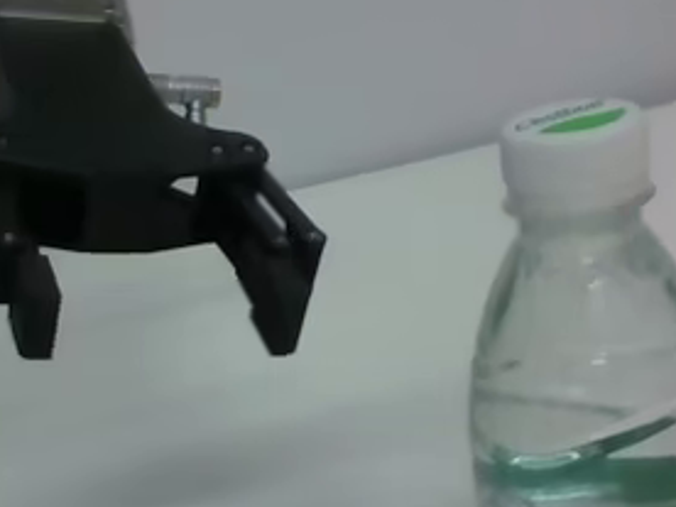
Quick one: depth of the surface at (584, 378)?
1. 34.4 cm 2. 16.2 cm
1.
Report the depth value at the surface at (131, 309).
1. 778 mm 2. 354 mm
1.
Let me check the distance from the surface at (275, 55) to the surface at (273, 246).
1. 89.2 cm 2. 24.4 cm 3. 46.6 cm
3.
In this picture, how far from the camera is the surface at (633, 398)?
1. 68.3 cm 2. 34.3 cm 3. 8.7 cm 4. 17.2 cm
2.
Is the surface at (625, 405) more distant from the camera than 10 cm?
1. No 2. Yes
2.
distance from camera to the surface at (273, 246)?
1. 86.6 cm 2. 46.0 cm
2.
